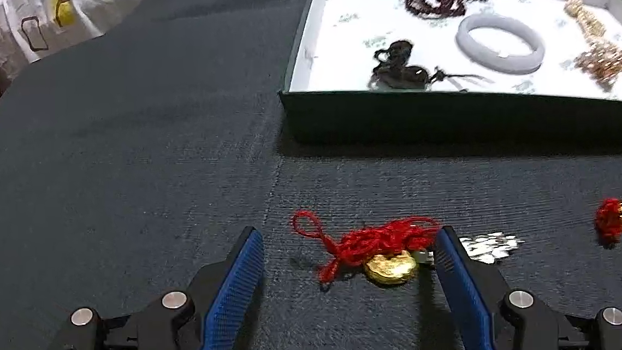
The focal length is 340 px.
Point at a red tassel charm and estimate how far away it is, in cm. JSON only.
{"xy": [410, 234], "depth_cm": 13.1}
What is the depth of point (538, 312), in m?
0.067
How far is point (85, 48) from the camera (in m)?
0.292
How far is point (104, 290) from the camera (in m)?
0.123
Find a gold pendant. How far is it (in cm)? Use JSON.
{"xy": [386, 271], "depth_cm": 12.5}
